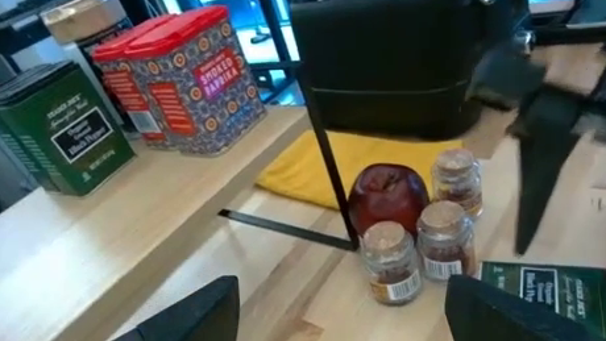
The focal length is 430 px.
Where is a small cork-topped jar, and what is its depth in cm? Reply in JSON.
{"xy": [457, 187], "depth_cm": 36.0}
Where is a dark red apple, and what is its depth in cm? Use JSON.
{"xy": [390, 198], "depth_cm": 33.3}
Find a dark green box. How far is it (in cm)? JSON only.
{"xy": [565, 288], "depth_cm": 26.6}
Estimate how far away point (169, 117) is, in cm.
29.5
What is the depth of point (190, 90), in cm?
27.0
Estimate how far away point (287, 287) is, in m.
0.39
